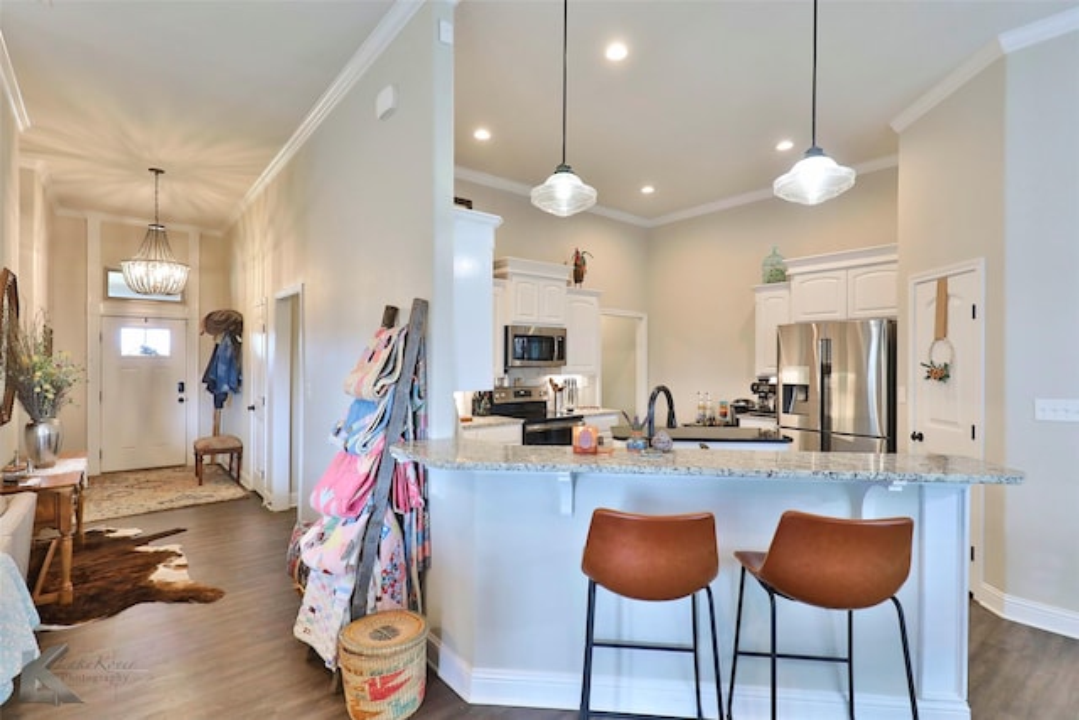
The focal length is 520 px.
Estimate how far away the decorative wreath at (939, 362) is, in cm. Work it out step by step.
Opposite edges: (941, 337), (941, 382)
Real size ≈ 30.4 cm
Size in pixels = 382 - 337 = 45 px
Depth = focal length * real size / size in pixels = 520 * 30.4 / 45 = 351.3 cm
